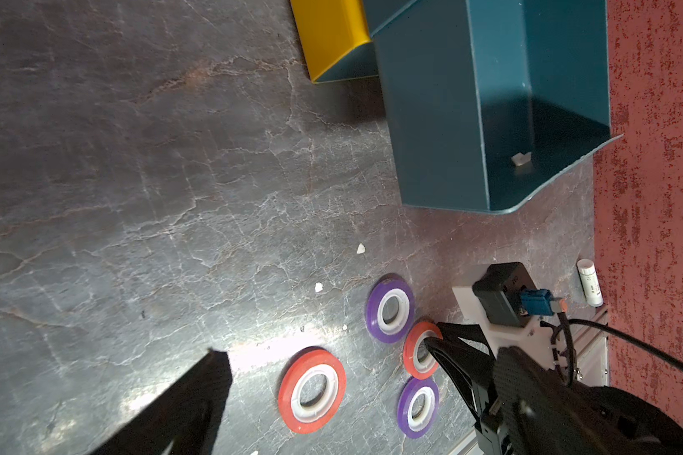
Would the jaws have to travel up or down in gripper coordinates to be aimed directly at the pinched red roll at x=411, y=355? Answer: Down.
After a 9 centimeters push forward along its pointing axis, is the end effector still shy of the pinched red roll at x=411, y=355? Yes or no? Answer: Yes.
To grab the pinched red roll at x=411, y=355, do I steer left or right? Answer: Right.
